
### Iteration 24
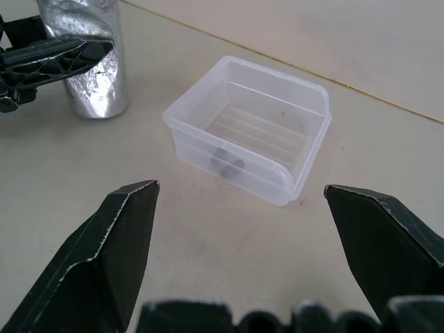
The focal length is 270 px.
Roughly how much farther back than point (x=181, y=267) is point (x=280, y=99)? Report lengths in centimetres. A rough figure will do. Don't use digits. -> Eight centimetres.
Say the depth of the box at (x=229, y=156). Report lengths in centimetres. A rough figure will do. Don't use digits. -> Twenty centimetres.
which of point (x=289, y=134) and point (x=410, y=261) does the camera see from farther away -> Point (x=289, y=134).
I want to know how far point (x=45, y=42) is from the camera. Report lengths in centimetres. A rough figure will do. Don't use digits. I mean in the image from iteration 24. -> Eighteen centimetres.

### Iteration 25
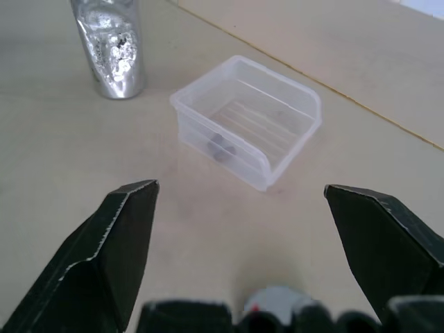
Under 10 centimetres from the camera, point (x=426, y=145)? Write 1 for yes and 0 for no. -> 0
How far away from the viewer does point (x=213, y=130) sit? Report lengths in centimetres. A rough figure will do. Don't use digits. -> Twenty-two centimetres.
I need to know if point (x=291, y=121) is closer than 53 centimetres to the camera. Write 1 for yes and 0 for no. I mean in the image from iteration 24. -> 1
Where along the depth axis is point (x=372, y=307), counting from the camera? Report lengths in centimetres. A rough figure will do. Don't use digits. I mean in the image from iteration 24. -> Eight centimetres.
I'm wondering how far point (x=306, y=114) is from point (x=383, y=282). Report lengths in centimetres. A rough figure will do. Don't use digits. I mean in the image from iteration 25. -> Twenty-three centimetres.
